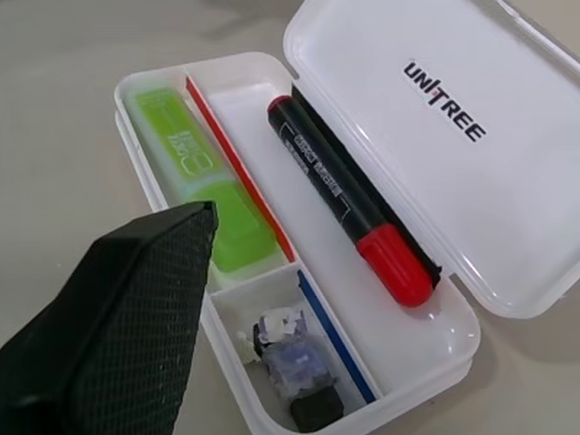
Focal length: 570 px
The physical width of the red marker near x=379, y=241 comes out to 0.6 in.
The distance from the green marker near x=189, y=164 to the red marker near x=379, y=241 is 3.6 in.
